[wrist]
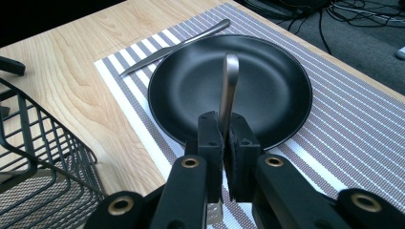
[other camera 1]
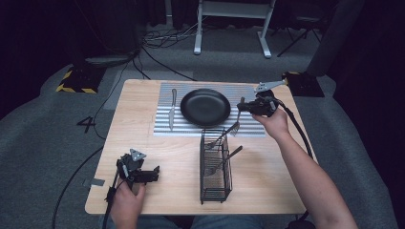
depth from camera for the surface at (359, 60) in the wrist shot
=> 48.5 inches
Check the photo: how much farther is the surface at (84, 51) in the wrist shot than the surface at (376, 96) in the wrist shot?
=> 4.1 inches
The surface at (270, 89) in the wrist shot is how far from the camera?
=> 11.4 inches
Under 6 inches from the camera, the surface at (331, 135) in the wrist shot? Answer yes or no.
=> no
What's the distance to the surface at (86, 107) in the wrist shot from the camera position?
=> 12.0 inches
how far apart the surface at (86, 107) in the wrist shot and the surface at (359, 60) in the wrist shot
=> 58.3 inches
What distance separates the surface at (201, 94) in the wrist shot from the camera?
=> 11.6 inches
